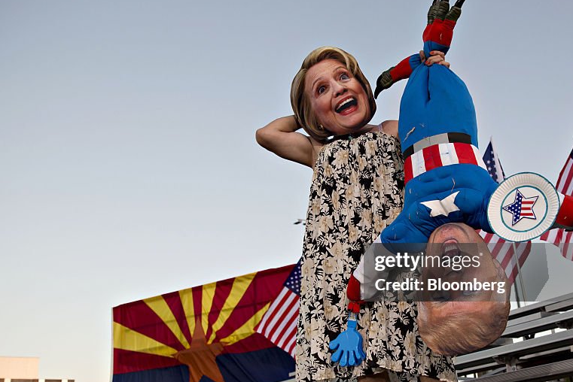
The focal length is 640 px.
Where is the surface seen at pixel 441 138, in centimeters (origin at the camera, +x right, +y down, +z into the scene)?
(56, -19, 230)

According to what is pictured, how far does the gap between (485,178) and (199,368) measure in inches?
291

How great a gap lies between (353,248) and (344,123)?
0.57 meters

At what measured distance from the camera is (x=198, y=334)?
29.5 ft

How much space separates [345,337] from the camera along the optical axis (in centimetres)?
238

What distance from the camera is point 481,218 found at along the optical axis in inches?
81.4

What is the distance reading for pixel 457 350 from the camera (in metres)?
1.96

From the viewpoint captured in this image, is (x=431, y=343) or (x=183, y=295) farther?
(x=183, y=295)

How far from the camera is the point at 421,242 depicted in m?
2.19

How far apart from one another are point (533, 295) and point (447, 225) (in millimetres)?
1988

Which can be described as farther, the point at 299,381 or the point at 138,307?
the point at 138,307

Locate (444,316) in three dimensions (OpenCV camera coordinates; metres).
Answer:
(0.48, 0.38, 1.96)

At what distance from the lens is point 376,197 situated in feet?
9.12

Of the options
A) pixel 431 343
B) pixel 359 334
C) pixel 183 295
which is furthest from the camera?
pixel 183 295

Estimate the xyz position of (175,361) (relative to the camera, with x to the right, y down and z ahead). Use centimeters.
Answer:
(-157, 240, 901)

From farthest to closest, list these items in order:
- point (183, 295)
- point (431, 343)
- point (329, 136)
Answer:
point (183, 295)
point (329, 136)
point (431, 343)

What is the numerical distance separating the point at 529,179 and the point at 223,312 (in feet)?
24.5

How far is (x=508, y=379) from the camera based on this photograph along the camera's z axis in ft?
10.2

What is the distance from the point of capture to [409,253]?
2.22m

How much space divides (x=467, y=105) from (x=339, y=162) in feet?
2.28

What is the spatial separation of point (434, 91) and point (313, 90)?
69 centimetres

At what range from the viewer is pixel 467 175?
7.07 ft

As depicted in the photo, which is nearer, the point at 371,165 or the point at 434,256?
the point at 434,256
